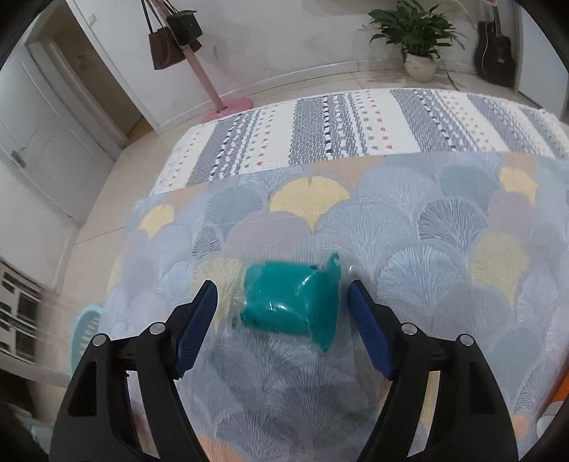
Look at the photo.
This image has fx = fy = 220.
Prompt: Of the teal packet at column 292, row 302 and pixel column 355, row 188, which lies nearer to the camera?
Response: The teal packet at column 292, row 302

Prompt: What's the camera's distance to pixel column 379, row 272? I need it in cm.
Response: 11.7cm

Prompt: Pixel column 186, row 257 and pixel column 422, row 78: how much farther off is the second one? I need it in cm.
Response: 63.5cm

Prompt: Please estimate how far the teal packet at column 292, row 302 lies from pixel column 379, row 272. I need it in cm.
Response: 5.5cm

